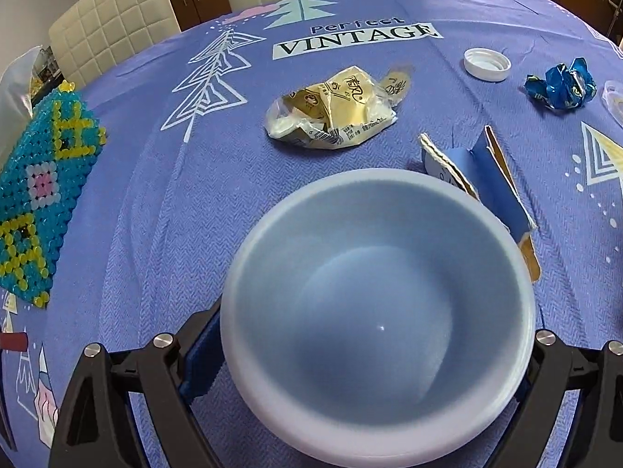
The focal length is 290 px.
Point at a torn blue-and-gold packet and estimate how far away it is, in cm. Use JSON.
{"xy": [487, 175], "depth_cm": 13.3}
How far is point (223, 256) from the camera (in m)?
0.134
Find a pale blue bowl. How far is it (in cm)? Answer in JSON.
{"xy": [377, 304], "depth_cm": 9.1}
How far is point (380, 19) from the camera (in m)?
0.273
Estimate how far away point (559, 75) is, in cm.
15.0
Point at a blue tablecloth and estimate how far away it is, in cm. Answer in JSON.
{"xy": [168, 175], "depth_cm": 16.9}
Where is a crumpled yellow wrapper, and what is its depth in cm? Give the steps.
Position in the image: (335, 109)
Edges: (327, 79), (355, 146)
Size in pixels = sqrt((355 - 327)**2 + (146 - 79)**2) = 73 px
Actual size ~ 4.2 cm
Distance from the camera = focal length * actual size / size in pixels = 290 * 4.2 / 73 = 16.7 cm
